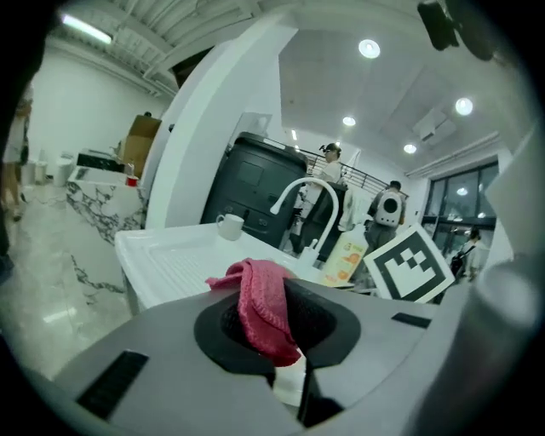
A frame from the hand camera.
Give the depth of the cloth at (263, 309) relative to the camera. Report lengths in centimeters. ~7 centimetres
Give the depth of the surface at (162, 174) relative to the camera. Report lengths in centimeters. ~53 centimetres
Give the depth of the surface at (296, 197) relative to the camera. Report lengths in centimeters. ~88 centimetres
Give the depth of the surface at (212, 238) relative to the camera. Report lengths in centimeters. ~50 centimetres
